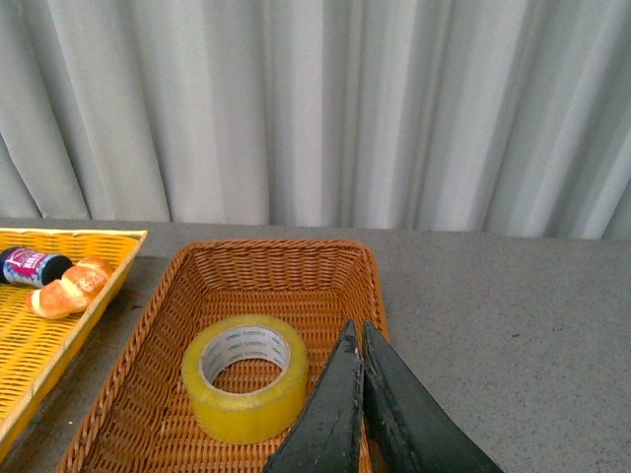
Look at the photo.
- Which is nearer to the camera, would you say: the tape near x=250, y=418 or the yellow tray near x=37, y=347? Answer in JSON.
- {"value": "tape"}
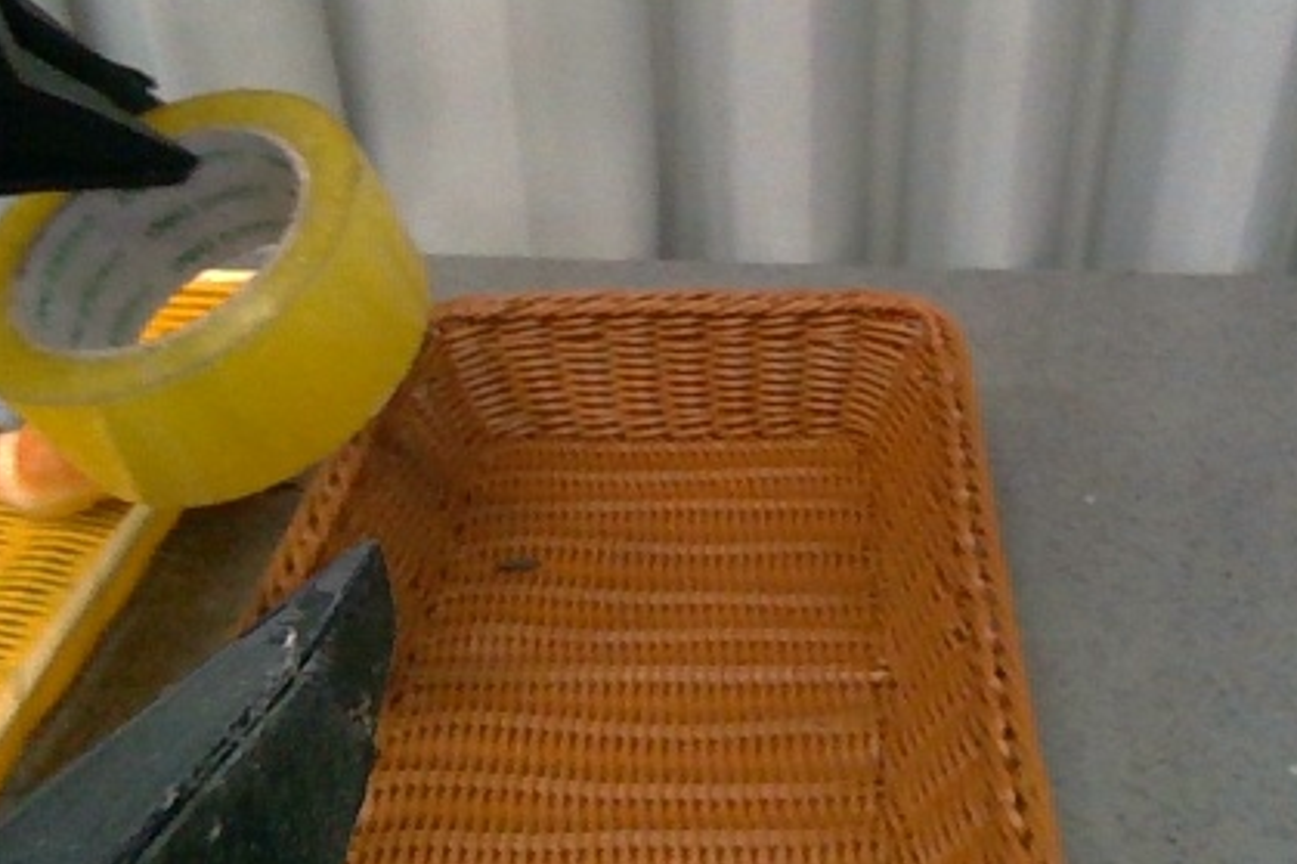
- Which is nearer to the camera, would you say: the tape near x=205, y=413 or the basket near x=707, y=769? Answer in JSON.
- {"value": "tape"}
